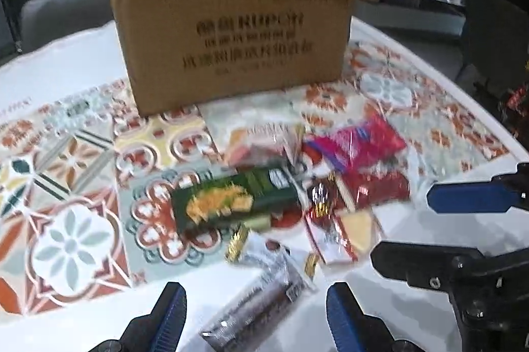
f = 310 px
[INFO] the green packet overall length: 9 centimeters.
